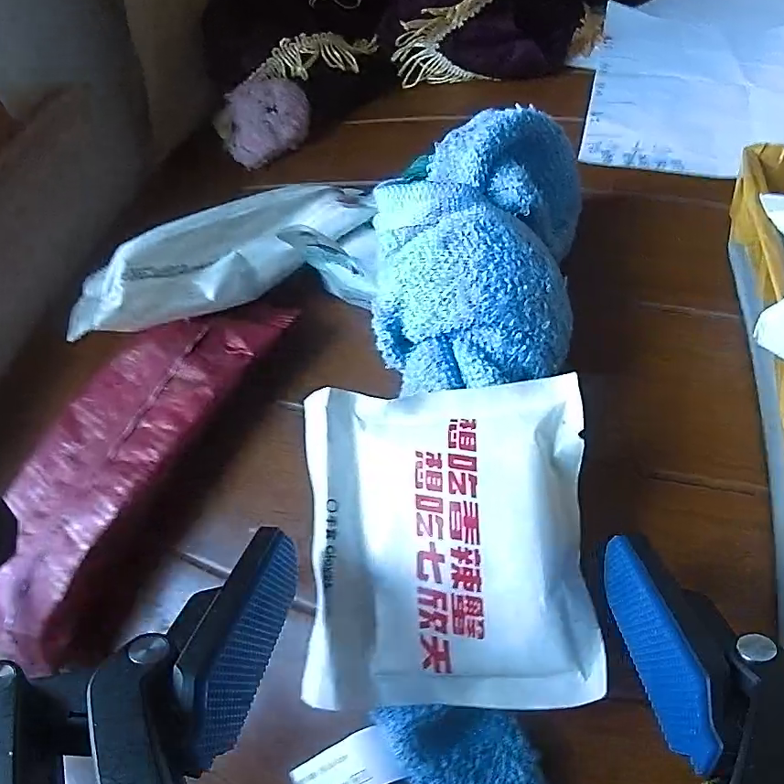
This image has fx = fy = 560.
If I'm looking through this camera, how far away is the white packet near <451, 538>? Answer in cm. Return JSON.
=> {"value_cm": 12.1}
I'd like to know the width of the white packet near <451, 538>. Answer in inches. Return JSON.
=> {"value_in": 2.5}
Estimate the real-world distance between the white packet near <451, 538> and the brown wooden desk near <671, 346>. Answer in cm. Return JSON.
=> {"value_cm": 10.3}
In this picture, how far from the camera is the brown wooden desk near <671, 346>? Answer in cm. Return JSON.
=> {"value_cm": 17.6}
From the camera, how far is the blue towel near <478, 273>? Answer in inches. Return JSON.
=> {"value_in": 5.5}
